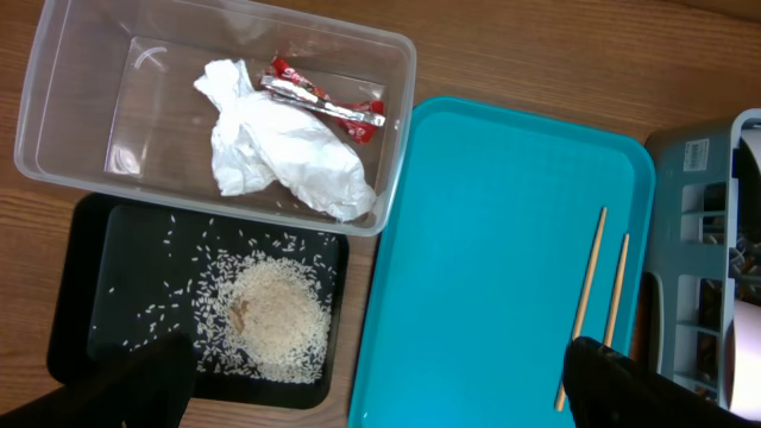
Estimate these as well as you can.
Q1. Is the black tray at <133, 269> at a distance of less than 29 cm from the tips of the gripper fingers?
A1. no

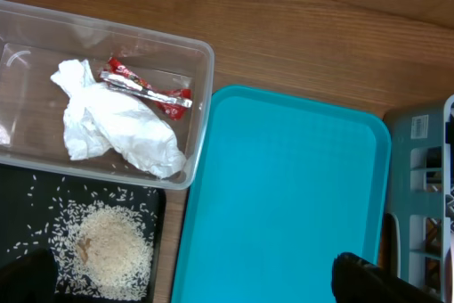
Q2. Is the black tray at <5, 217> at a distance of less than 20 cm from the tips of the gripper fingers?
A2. no

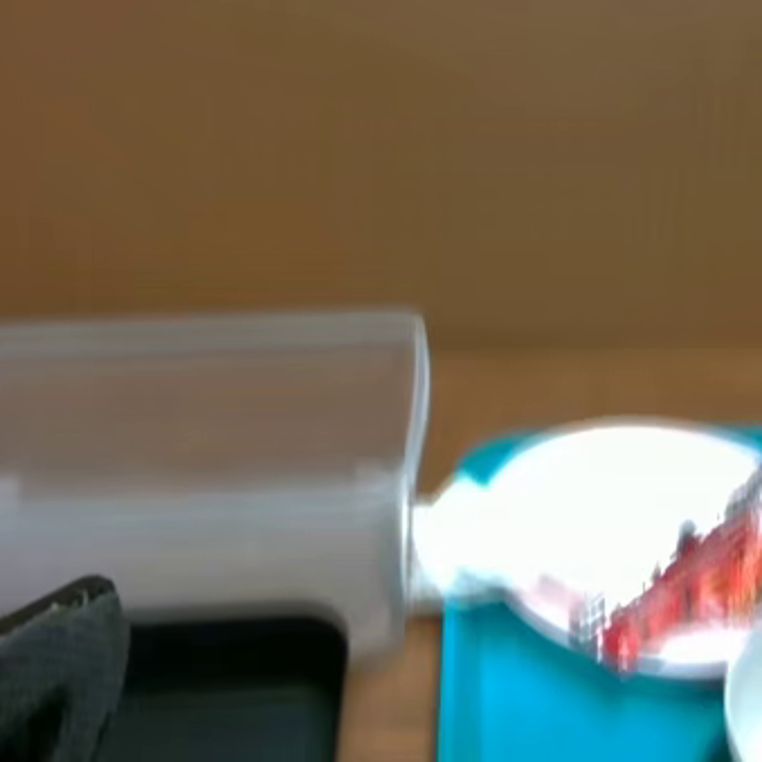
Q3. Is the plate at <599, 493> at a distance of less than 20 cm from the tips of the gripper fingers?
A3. no

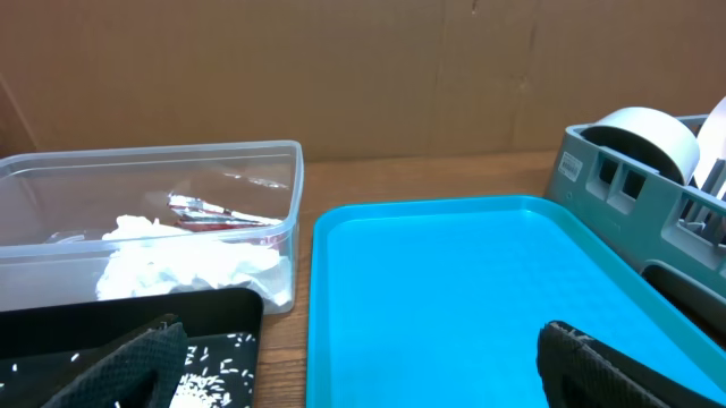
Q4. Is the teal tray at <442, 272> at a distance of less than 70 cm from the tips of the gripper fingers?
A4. yes

